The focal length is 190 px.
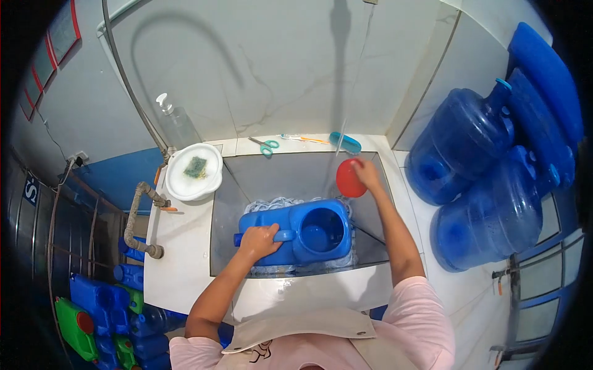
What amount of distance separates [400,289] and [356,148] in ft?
1.646

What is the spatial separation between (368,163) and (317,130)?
9.91 inches

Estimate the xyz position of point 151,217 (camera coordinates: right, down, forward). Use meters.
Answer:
(-0.512, 0.115, 0.504)

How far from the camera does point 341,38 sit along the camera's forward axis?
1.236 feet

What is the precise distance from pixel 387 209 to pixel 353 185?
6.29 inches

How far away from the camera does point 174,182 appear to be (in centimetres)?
50.1

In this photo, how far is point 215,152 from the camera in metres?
0.556

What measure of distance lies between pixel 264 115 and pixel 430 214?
2.213ft

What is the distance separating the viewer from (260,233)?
432 millimetres

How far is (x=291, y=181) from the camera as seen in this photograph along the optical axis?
942 mm

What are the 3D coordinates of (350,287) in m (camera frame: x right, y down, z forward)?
(0.139, 0.282, 0.455)

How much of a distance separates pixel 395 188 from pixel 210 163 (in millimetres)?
623

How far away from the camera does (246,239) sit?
0.435 meters

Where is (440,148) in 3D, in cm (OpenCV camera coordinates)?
(40.4, -10.4, 42.9)

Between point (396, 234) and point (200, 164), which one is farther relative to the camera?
point (200, 164)

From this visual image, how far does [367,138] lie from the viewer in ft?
2.306

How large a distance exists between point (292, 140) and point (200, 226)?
17.02 inches

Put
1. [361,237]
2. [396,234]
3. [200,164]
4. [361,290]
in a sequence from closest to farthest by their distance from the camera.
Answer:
[396,234]
[361,290]
[200,164]
[361,237]

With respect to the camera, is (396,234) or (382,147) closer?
(396,234)

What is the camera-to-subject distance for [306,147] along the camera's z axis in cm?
66.7

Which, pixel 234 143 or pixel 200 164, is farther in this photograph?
pixel 234 143

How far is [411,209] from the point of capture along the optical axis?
0.569 m

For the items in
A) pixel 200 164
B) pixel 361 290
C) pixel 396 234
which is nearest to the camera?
pixel 396 234
